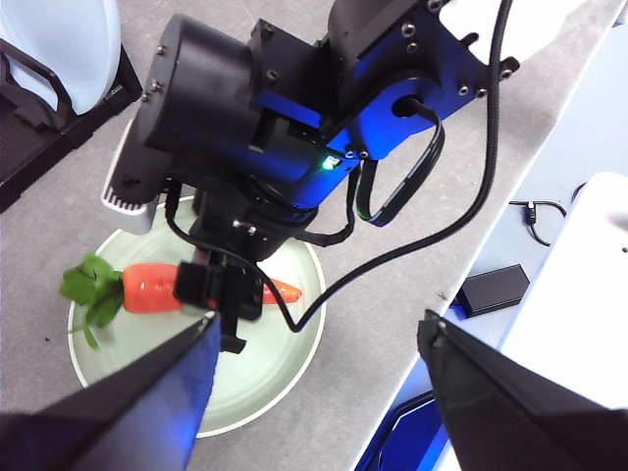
| wrist-cam vertical offset from the gripper axis to the plate located at (253,378) | Down: 6 in. |
| the plate located at (253,378) left/right of gripper | Left. |
| fingertips to the plate located at (253,378) along approach axis | 7 in. |
